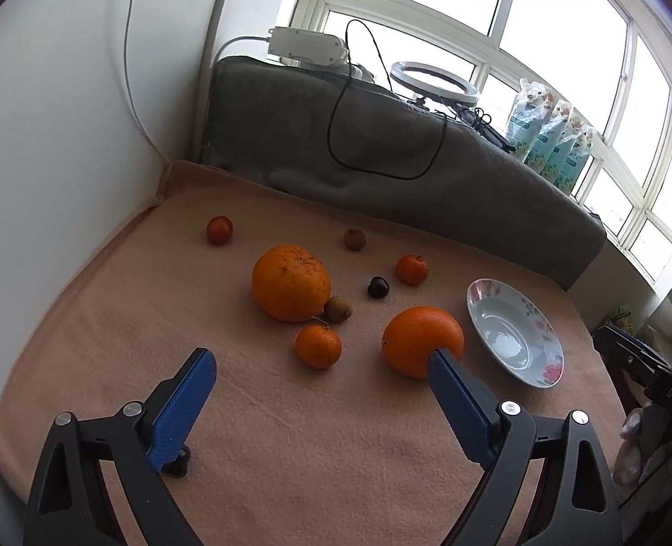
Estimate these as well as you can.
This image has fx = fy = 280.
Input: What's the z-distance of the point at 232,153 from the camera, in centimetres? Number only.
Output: 36.9
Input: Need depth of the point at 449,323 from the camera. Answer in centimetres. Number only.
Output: 22.4
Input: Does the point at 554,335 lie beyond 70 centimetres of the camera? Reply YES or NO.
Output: NO
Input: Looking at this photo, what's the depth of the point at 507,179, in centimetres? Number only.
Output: 36.1
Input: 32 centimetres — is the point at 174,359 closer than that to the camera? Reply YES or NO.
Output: YES
